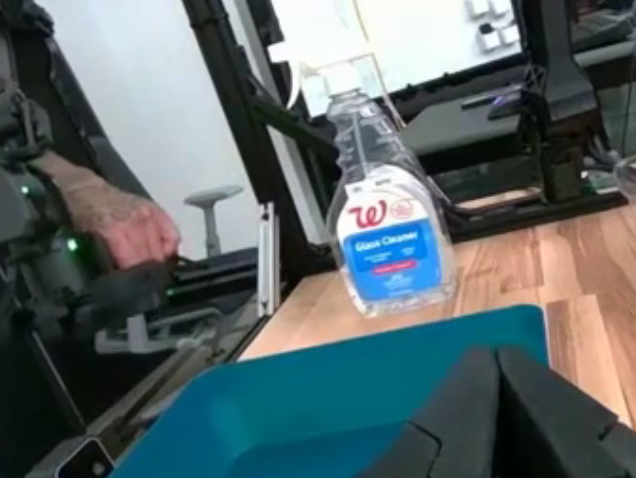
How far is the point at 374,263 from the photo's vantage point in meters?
0.617

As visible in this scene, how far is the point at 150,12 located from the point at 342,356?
279.9 cm

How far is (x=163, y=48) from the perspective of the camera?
294.9 cm

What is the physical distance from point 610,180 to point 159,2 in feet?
8.508

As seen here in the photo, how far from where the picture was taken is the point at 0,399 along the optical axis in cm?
257.2

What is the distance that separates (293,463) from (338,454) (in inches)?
1.32

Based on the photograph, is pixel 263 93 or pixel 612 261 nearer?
pixel 612 261

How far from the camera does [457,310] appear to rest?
0.583m

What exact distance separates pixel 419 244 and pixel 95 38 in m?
2.744

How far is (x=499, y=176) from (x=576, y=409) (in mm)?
1013

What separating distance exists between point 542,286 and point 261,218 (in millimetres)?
396

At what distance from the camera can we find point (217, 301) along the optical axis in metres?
0.937

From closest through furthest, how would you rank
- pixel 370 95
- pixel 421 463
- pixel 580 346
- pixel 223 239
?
pixel 421 463 < pixel 580 346 < pixel 370 95 < pixel 223 239

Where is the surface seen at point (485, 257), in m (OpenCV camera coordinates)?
(0.195, 0.022, 0.689)

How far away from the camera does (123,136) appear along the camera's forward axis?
3081 mm

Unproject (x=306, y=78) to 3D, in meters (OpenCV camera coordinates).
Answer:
(-0.008, -0.151, 0.597)

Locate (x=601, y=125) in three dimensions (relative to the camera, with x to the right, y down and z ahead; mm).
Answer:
(333, -136, 681)

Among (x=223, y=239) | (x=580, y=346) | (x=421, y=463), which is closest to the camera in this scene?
(x=421, y=463)

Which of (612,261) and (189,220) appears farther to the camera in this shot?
(189,220)

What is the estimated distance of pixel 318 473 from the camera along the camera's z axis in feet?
1.353

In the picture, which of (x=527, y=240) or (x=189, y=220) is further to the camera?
(x=189, y=220)

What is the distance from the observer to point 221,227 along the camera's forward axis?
2.947 meters

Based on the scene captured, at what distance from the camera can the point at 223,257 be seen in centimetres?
98.4
